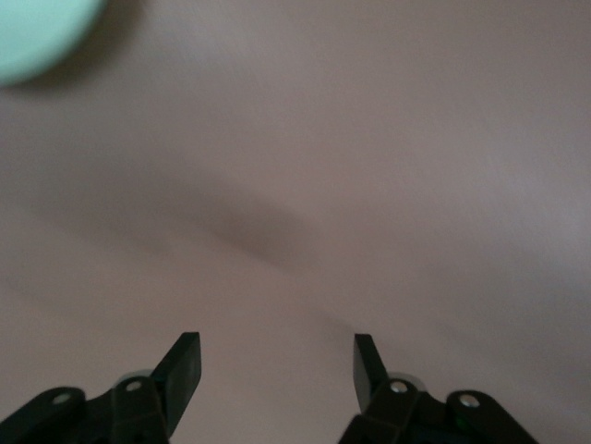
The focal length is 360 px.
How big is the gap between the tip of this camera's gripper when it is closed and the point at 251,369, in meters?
0.12

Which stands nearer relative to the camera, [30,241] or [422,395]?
[422,395]

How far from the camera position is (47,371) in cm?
29.7

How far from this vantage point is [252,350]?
0.887 ft

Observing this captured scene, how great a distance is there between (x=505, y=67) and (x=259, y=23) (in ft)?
0.48

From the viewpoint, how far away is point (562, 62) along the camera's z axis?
202 millimetres

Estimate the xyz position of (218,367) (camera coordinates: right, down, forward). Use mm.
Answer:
(-62, 110, 278)

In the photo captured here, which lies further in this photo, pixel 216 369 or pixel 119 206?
pixel 216 369

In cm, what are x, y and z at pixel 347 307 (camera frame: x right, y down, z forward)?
(3.5, 5.8, 25.4)

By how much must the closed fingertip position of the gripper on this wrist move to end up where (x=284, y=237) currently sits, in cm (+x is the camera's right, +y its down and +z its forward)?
(0.1, -5.5, 8.1)

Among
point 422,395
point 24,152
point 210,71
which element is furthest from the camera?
point 24,152

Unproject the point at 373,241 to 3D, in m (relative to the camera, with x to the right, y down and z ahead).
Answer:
(0.050, 0.011, 0.240)

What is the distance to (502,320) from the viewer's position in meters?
0.24

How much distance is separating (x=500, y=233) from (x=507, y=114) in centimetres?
7.4

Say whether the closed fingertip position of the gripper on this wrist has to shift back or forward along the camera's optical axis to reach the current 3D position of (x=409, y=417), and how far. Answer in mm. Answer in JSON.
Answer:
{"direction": "back", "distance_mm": 66}

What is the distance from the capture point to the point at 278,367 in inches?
10.72

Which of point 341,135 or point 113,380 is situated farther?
point 113,380

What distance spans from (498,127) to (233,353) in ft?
0.78

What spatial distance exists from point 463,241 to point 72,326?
0.30m

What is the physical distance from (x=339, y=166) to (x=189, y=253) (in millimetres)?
122

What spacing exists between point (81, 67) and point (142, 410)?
226mm

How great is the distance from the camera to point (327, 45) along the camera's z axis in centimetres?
21.3

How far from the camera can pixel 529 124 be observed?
0.694ft

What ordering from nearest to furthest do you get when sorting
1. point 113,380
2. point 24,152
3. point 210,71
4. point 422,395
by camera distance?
point 422,395 < point 210,71 < point 24,152 < point 113,380

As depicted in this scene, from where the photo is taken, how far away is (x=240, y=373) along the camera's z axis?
27.7cm

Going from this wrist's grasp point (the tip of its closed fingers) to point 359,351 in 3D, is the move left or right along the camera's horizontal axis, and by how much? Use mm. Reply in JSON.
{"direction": "right", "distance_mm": 34}

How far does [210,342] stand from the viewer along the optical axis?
10.73 inches
